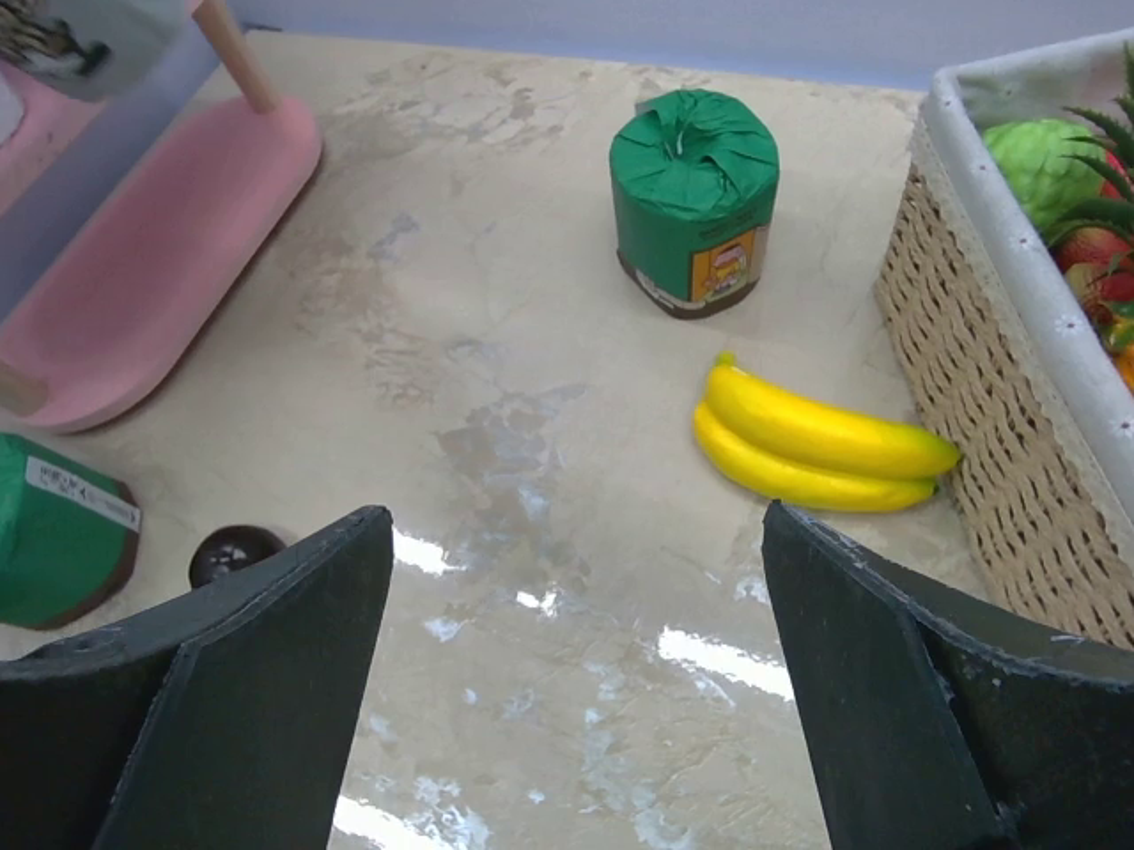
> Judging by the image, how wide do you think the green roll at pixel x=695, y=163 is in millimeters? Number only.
105
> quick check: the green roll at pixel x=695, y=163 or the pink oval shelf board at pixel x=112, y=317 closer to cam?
green roll
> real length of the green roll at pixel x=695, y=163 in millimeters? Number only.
153
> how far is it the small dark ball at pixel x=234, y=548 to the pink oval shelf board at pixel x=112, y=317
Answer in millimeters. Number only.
294
